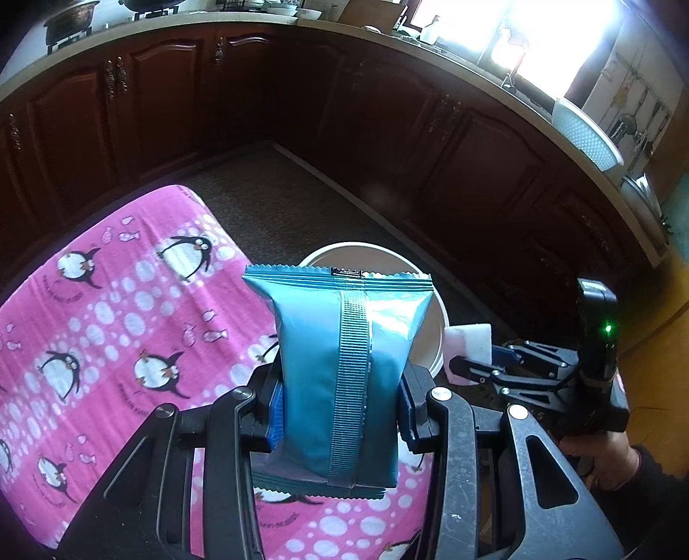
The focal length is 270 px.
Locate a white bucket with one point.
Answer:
[433, 302]

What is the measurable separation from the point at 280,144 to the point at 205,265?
1.32 metres

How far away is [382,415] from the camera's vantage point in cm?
8.3

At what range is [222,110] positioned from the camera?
3.093 feet

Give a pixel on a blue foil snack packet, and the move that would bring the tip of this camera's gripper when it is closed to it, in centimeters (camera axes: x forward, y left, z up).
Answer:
(345, 358), offset (-4.5, -0.2, 1.0)

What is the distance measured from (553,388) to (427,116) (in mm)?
928

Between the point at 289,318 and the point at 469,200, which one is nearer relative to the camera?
the point at 289,318

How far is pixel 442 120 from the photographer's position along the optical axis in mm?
750

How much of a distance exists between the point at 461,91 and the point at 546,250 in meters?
0.62

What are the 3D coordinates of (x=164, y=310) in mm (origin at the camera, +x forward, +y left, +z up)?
(209, 166, -27)

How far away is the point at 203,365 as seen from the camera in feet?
0.66

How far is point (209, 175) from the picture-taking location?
3.668ft

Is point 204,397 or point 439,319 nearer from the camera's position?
point 204,397

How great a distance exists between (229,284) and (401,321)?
0.655 ft

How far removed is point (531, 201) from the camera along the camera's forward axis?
69.7 cm

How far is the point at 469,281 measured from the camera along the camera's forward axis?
104.8cm

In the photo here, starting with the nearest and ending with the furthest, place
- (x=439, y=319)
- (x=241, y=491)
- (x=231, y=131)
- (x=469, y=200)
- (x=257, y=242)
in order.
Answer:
1. (x=241, y=491)
2. (x=439, y=319)
3. (x=469, y=200)
4. (x=257, y=242)
5. (x=231, y=131)

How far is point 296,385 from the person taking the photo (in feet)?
0.28

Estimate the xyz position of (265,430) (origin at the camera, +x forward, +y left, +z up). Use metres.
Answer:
(0.066, 0.022, -0.043)

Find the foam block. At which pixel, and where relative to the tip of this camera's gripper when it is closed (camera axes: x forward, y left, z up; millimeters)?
[470, 340], offset (89, -119, -20)

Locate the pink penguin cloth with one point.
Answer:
(108,328)
